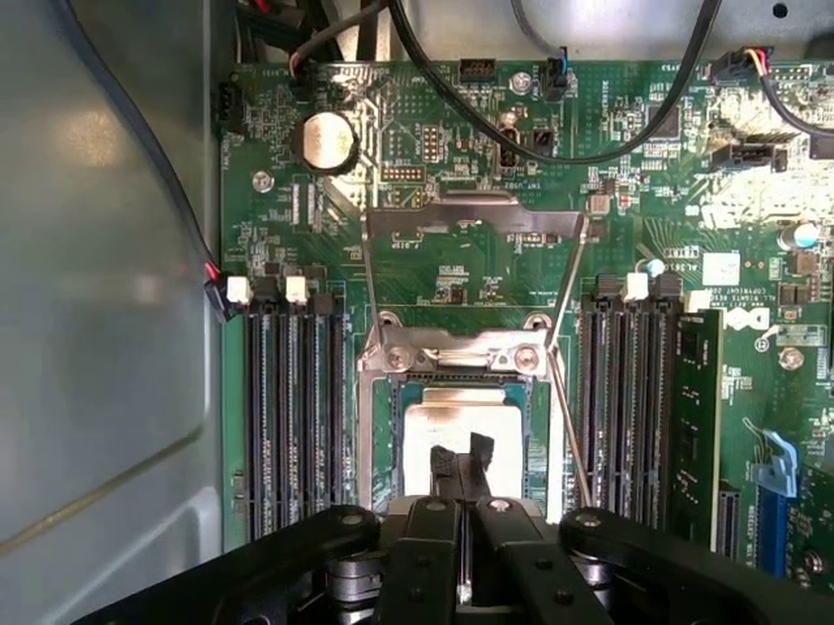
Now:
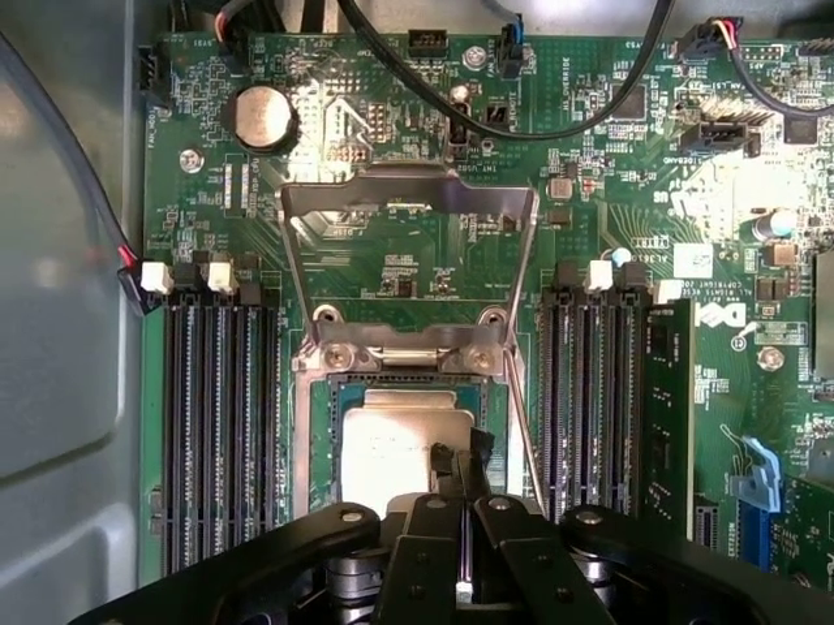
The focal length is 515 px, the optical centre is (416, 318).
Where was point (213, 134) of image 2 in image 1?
[281, 157]
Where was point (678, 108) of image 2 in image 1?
[710, 127]
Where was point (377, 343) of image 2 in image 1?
[433, 346]
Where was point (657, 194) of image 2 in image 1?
[689, 208]
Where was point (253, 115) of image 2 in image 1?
[319, 140]
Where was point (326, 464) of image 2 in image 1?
[387, 452]
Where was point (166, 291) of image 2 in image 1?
[247, 301]
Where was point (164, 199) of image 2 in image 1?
[239, 216]
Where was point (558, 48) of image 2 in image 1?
[598, 73]
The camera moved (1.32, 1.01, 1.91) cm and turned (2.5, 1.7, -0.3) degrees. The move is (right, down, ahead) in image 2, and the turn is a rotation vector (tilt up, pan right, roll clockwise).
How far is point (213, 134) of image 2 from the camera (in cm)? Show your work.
Match in image 1: (281, 157)
Lens distortion: small
Corrected for the turn = (281, 157) rotated by (-2.5, -1.7, 0.3) degrees = (267, 179)
Shift in x = 267 - 213 = 54 px
Pixels from centre = 267 - 416 = -149 px
Depth = (focal length * move right - pixels from centre * move ahead) / shift = (515 * 1.32 - (-149) * 1.91) / 54 = (679.8 - (-284.59)) / 54 = 964.39 / 54 = 17.9 cm
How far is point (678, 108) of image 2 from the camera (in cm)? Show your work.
Match in image 1: (710, 127)
Lens distortion: small
Corrected for the turn = (710, 127) rotated by (-2.5, -1.7, 0.3) degrees = (687, 156)
Shift in y = 156 - 108 = 48 px
Pixels from centre = 156 - 318 = -162 px
Depth = (focal length * move down - pixels from centre * move ahead) / shift = (515 * 1.01 - (-162) * 1.91) / 48 = (520.15 - (-309.42)) / 48 = 829.57 / 48 = 17.3 cm
